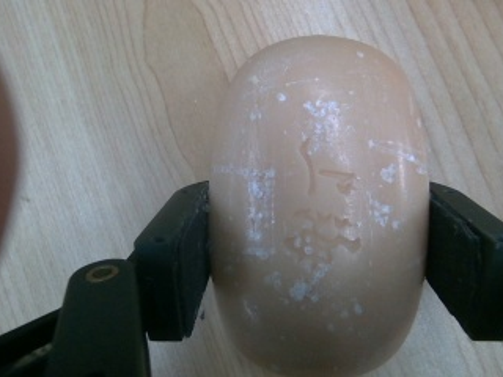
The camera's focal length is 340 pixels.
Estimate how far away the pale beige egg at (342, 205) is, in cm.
7.9
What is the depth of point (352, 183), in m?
0.073
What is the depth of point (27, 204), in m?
0.104
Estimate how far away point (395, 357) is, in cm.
9.9
